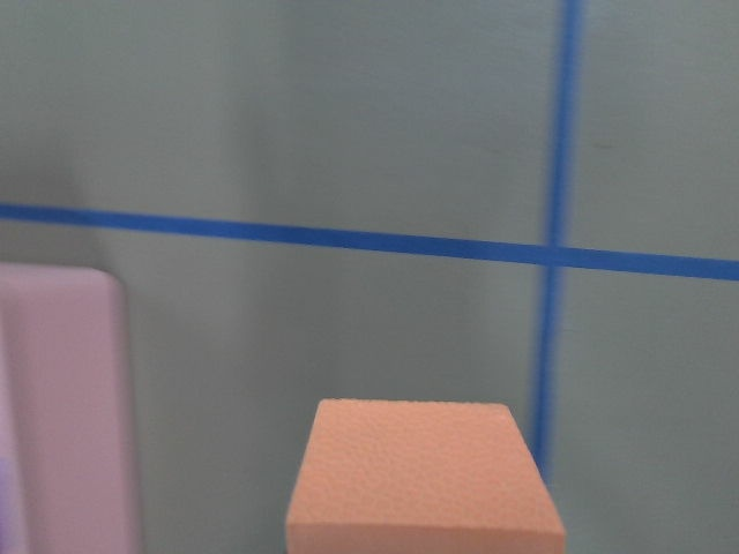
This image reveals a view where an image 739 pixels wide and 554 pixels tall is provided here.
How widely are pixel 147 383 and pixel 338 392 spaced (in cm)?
12.1

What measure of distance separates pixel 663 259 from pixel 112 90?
0.315 meters

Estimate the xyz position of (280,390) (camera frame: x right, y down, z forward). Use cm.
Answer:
(-5.3, 6.8, 31.3)

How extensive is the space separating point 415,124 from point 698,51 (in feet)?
0.460

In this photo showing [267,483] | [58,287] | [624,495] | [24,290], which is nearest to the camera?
[24,290]

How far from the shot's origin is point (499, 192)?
280 mm

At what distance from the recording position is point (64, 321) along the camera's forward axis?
0.270 m

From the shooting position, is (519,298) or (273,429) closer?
(519,298)

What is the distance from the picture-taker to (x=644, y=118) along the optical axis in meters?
0.264

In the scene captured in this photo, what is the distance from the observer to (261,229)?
0.993 feet

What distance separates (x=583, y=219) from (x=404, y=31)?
0.135 meters

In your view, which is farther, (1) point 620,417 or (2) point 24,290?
(1) point 620,417

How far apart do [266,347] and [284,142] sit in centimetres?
11.8

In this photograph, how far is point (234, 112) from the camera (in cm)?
29.6

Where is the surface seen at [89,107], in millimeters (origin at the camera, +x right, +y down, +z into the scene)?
(-163, -98, 310)

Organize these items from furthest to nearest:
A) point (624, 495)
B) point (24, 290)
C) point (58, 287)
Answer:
point (624, 495), point (58, 287), point (24, 290)

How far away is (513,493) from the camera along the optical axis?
10.6 cm

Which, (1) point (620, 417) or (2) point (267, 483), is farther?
(2) point (267, 483)

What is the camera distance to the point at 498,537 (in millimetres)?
97

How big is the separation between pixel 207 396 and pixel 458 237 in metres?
0.177

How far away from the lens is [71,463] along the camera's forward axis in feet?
0.900

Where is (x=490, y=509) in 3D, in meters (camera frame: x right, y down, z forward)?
(0.023, 0.045, 0.102)

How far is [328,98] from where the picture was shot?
0.943 feet
